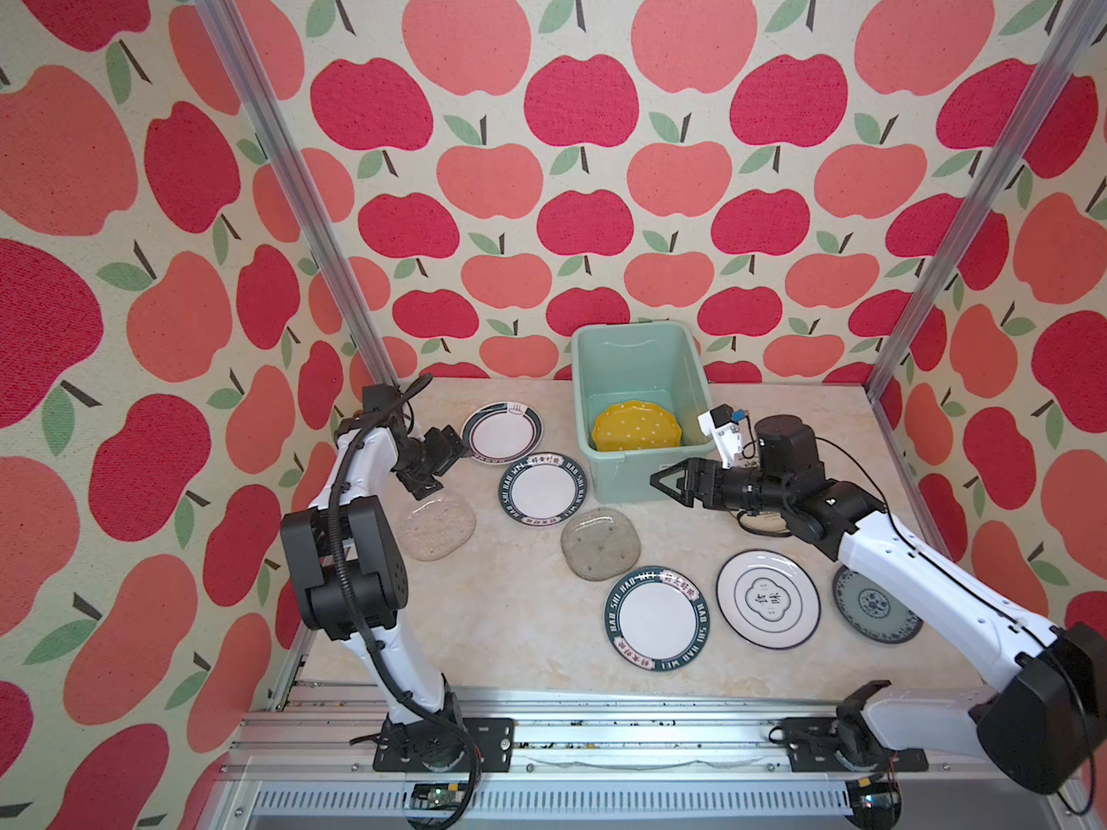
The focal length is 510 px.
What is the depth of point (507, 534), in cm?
98.4
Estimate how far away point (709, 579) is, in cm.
92.4
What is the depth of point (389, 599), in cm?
51.3
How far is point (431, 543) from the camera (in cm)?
97.2
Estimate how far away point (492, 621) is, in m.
0.88
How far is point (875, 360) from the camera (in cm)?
121.5
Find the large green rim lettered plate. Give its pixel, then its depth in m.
(657, 618), 0.871 m
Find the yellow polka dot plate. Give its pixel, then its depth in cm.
(624, 427), 114.1 cm
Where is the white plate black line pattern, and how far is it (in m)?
(767, 598), 0.895 m
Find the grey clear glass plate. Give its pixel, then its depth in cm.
(599, 543), 97.4 cm
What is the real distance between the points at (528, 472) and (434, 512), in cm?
20.3
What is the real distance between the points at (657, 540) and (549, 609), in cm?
24.0
